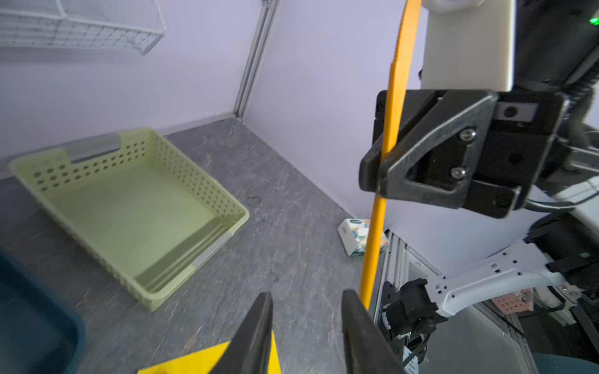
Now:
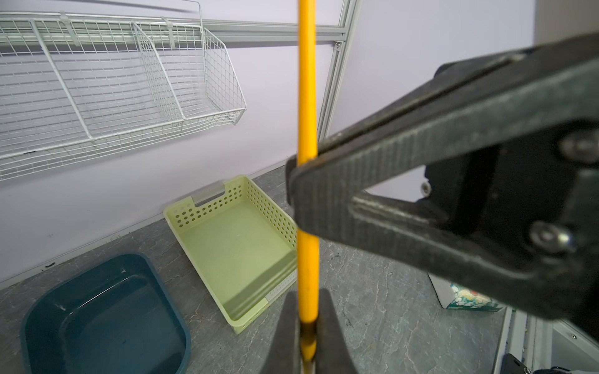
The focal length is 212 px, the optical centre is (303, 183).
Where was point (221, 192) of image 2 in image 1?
[115, 147]
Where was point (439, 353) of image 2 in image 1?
[345, 290]
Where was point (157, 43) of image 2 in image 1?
out of view
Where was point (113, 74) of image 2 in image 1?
out of view
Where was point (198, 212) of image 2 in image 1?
[77, 172]
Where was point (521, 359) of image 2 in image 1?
[393, 283]
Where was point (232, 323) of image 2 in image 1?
[149, 296]
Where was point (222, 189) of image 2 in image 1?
[117, 143]
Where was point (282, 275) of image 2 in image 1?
[206, 242]
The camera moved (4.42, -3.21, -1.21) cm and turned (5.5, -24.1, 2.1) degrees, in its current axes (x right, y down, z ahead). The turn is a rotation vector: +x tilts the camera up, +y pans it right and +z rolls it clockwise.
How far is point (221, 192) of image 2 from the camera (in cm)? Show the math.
Same point in image 1: (115, 147)
Lens distortion: small
With the camera's turn undone = (115, 147) rotated by (-5.5, 24.1, -2.1) degrees = (237, 177)
Shift in x = 237 - 221 = 16 px
Pixels from centre = 237 - 303 = -66 px
Depth = (focal length * move right - pixels from centre * move ahead) / shift = (212 * 4.42 - (-66) * (-1.21)) / 16 = (937.04 - 79.86) / 16 = 857.18 / 16 = 53.6 cm
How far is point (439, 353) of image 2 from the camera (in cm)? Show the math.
Same point in image 1: (345, 290)
Lens distortion: small, but non-square pixels can throw off triangulation
Depth by eye ~ 42.4 cm
